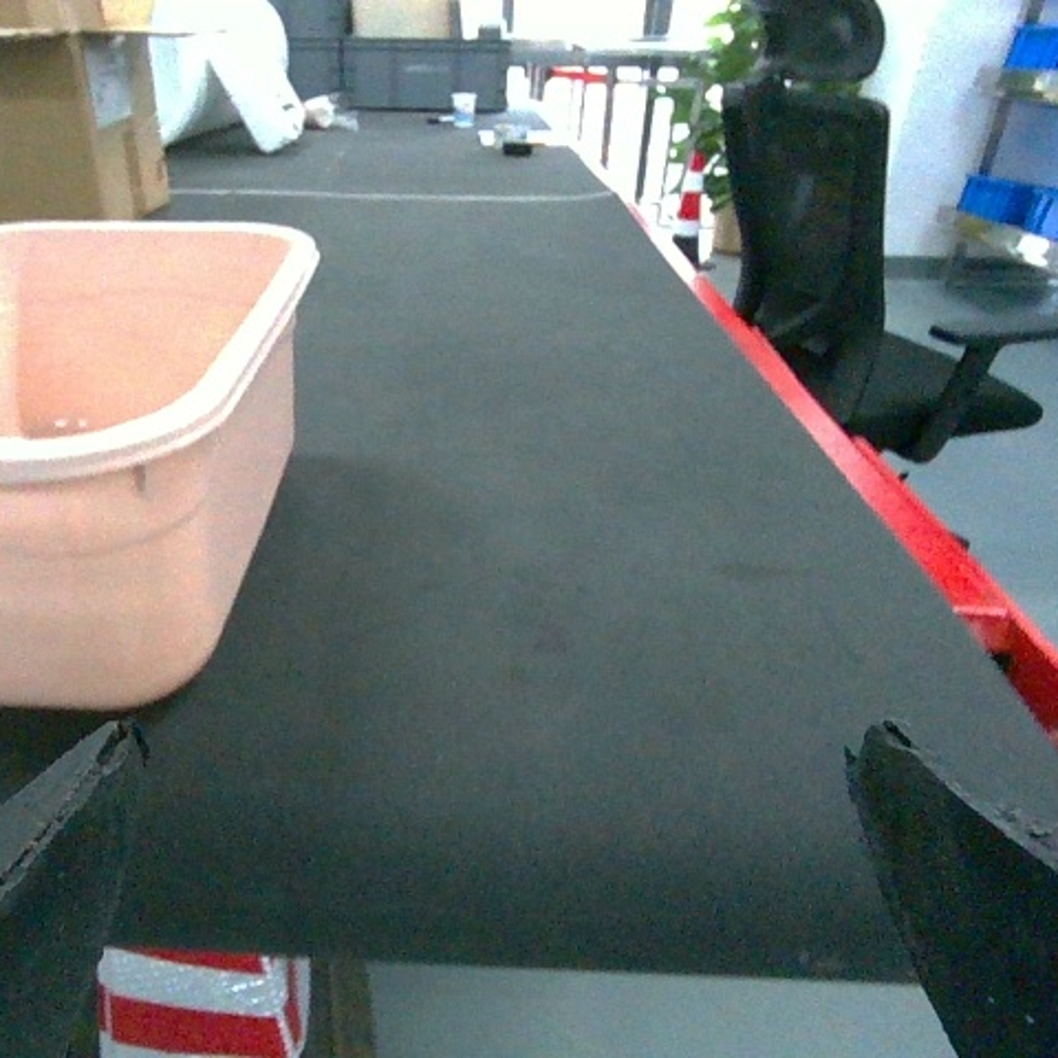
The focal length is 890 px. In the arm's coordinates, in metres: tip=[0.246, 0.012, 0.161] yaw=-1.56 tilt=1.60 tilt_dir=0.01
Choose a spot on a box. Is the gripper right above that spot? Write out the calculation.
Box: at (3, 532)
Going straight down, the gripper lands: below the picture
Gap right in the picture ~ -0.159 m
Gap up in the picture ~ 0.203 m
Picture right, in the arm's axes = (cos(yaw), sin(yaw)) = (cos(-1.56), sin(-1.56)) = (0.011, -1.000)
Picture up, in the arm's axes = (-sin(yaw), cos(yaw)) = (1.000, 0.011)
Move = gap right * picture right + gap up * picture up = -0.159 * (0.011, -1.000) + 0.203 * (1.000, 0.011) = (0.201, 0.161) m
Target = tip + move = (0.246, 0.012) + (0.201, 0.161) = (0.447, 0.173) m
Length of the move = sqrt(0.201**2 + 0.161**2) = 0.258 m
Lined up (within 0.02 m)? 0.258 >= 0.02, so no
